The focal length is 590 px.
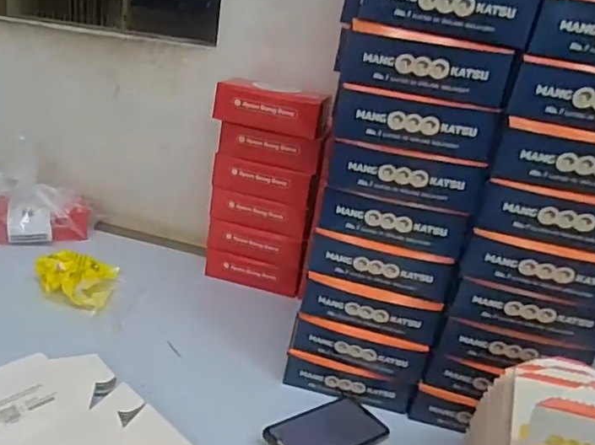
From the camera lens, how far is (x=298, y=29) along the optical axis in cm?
105.1

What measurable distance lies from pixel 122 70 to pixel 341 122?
59.7cm

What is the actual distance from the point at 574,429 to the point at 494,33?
15.44 inches

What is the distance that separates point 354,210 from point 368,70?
0.569ft

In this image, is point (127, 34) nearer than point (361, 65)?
No

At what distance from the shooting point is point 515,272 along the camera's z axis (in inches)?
28.31

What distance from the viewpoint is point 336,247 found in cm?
77.3

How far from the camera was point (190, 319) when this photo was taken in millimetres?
941

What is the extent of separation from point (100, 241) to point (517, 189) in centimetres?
84.4

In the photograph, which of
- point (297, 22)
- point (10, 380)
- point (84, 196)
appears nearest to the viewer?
point (10, 380)

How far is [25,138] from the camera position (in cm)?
108.2

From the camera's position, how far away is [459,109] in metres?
0.68

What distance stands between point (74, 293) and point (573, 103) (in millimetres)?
753

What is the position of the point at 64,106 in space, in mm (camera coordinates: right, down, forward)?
(-472, -236, 1124)

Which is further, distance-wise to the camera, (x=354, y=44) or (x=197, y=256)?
(x=197, y=256)

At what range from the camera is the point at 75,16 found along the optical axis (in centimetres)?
259.7

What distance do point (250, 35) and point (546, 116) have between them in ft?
1.88

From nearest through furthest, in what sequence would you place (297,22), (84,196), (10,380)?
(10,380) → (297,22) → (84,196)

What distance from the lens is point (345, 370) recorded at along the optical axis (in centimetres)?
84.5

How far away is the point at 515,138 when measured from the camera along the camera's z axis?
680 millimetres

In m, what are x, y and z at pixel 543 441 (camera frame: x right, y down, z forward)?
(0.209, 0.188, 0.553)

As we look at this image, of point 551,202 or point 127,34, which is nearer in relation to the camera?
point 551,202

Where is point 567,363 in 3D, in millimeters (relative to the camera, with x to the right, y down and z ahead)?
(269, 142, 648)
